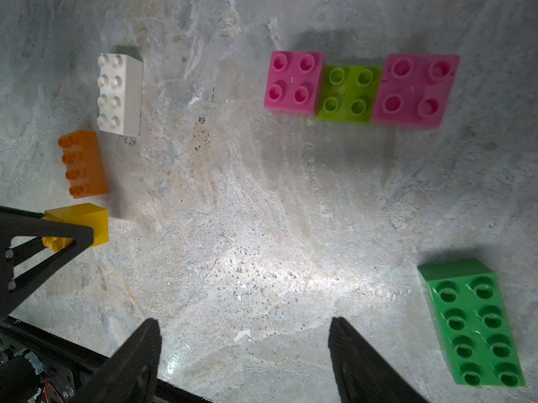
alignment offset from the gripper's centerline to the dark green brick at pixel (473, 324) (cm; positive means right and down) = (+13.5, +3.4)
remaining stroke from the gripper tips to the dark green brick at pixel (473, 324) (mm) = 29
